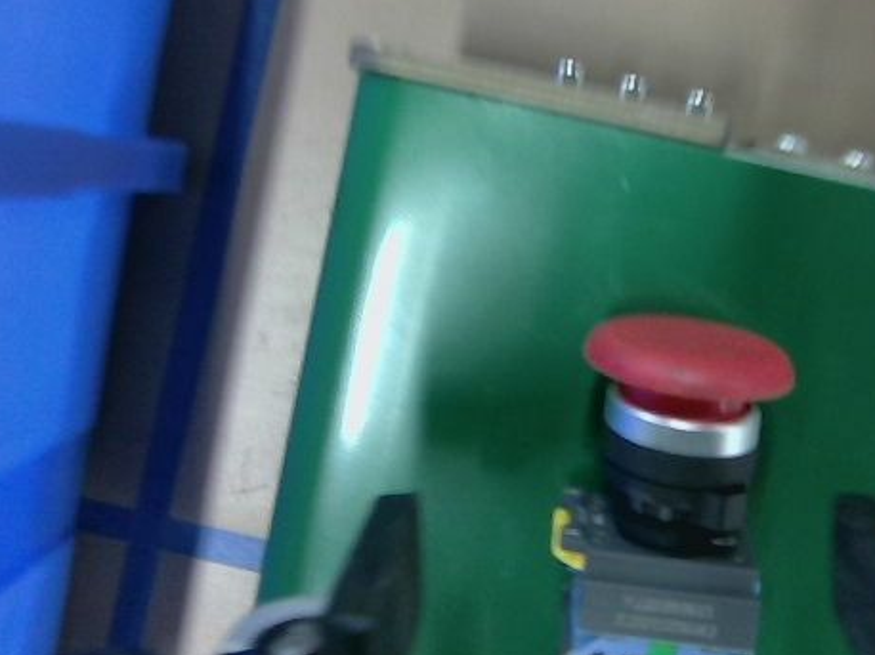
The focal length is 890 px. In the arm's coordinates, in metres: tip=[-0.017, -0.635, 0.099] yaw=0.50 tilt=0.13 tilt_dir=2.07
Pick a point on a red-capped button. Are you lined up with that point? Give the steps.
Red-capped button: at (675, 365)
Going straight down, the gripper lands at: (631, 499)
Error right in the image ≈ 0.009 m
Error up in the image ≈ 0.027 m
Image right, in the arm's axes = (cos(yaw), sin(yaw)) = (cos(0.50), sin(0.50)) = (0.878, 0.479)
Image up, in the arm's axes = (-sin(yaw), cos(yaw)) = (-0.479, 0.878)
Move = error right * image right + error up * image up = 0.009 * (0.878, 0.479) + 0.027 * (-0.479, 0.878) = (-0.005, 0.028) m
Target = tip + move = (-0.017, -0.635) + (-0.005, 0.028) = (-0.022, -0.607) m
Distance to move = sqrt((-0.005)^2 + 0.028^2) = 0.028 m
Lined up (within 0.02 m)? 0.028 >= 0.02, so no
